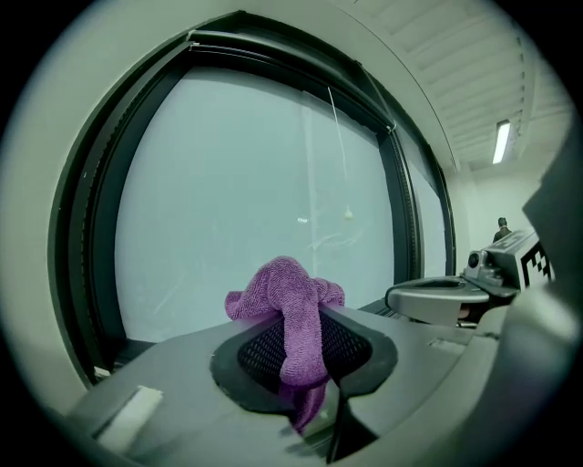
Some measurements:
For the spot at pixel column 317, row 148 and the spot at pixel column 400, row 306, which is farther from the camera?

spot at pixel column 317, row 148

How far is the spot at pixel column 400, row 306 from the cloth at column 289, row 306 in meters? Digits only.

0.104

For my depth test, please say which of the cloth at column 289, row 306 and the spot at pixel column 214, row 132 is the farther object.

spot at pixel column 214, row 132

